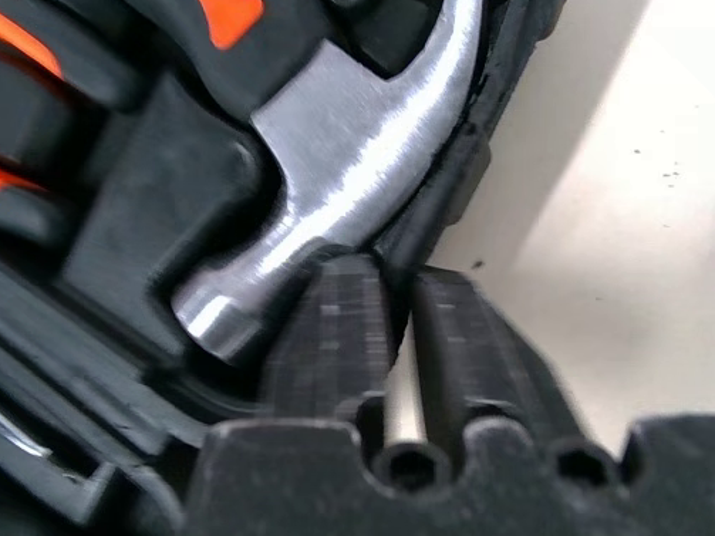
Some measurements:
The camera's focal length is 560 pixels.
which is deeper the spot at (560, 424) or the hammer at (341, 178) hammer at (341, 178)
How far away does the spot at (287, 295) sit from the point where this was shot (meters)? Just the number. 0.105
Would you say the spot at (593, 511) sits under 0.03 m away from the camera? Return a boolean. False
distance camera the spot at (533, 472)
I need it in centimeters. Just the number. 5.2
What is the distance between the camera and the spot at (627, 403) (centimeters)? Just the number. 12.1
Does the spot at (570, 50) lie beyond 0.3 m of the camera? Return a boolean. False
